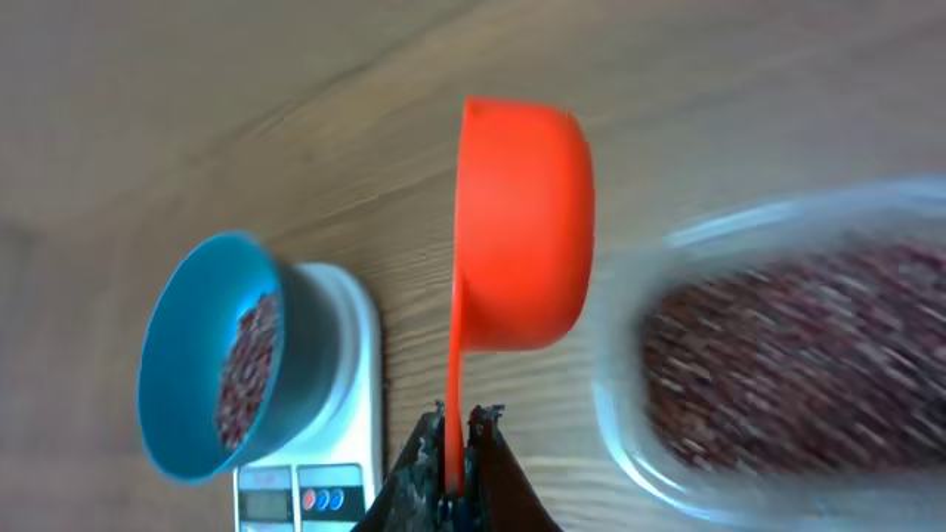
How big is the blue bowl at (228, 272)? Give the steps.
Real size ~ 16.4 cm
Edges: (157, 466), (296, 271)
Size in the image = sqrt((296 - 157)**2 + (466 - 271)**2) = 239 px
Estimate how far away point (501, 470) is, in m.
0.068
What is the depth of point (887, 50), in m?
0.252
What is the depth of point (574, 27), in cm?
36.2
